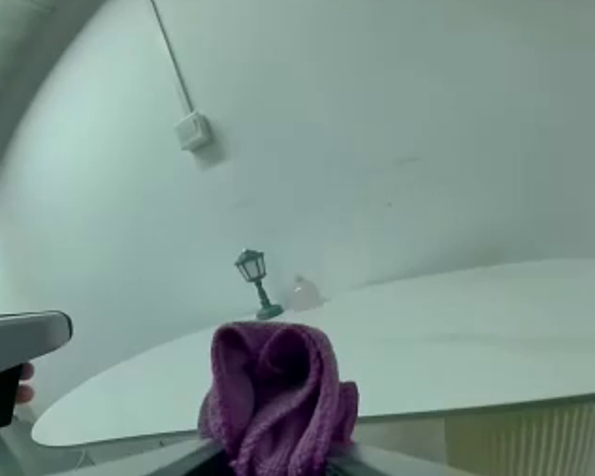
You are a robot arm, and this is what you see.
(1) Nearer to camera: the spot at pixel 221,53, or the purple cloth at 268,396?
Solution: the purple cloth at 268,396
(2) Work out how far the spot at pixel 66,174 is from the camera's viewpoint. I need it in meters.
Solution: 1.065 m
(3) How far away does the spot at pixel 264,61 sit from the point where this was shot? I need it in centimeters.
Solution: 74.6 cm
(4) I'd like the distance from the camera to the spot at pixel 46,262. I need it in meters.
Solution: 1.211 m
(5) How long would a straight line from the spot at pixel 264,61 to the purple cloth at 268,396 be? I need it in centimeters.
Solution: 85.5 cm
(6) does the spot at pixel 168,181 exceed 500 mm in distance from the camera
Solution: yes
